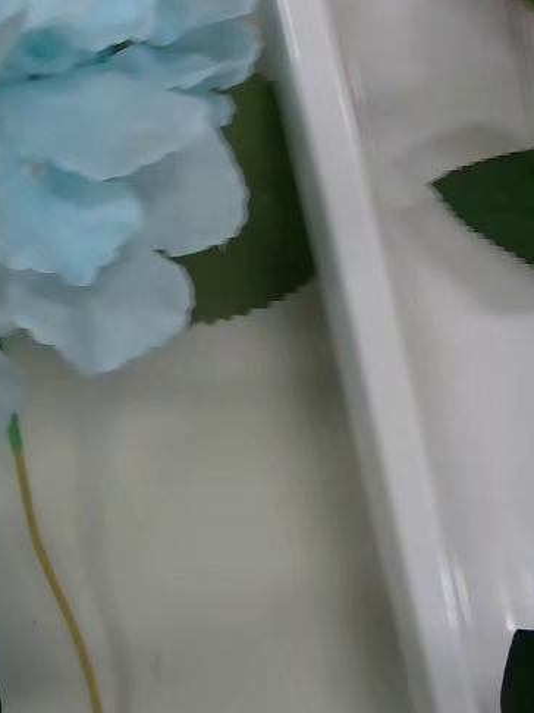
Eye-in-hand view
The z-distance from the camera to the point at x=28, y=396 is 208 mm.
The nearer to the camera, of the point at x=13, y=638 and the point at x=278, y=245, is the point at x=278, y=245.
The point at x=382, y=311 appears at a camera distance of 156 mm.
